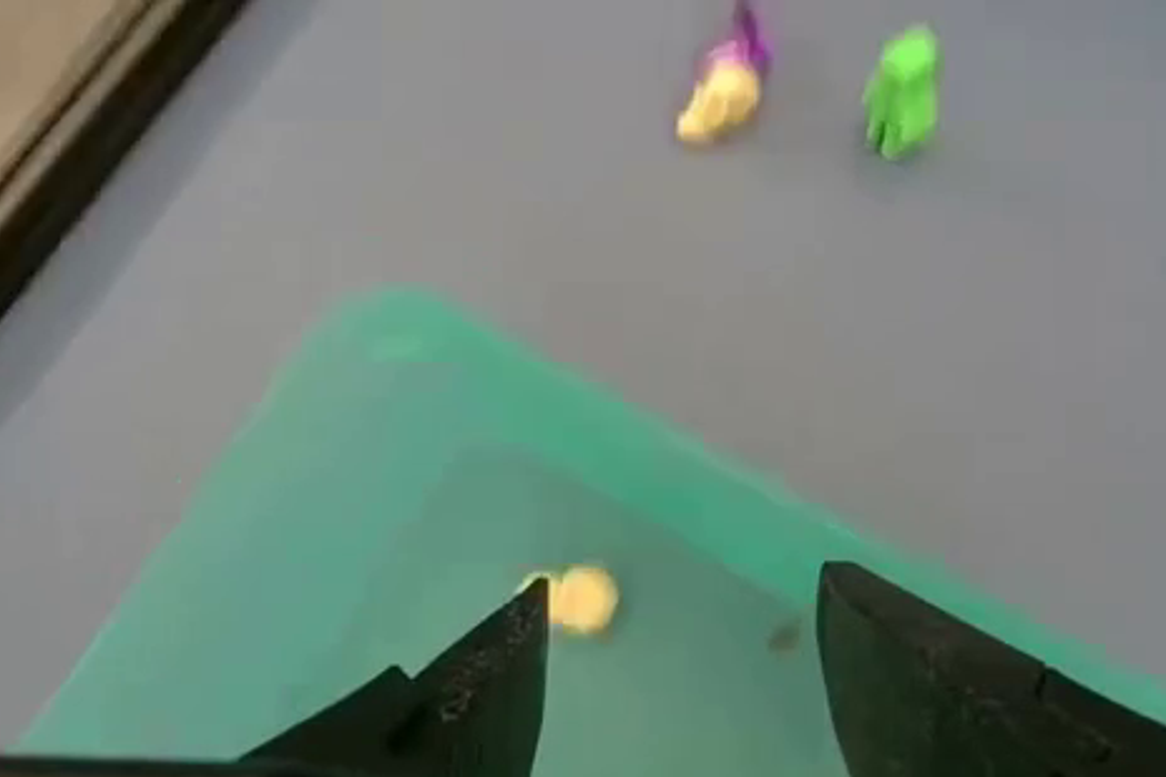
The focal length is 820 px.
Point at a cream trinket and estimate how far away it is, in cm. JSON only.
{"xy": [581, 599], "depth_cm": 19.4}
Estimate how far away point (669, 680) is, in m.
0.193
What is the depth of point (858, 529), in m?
0.195
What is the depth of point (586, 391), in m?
0.217
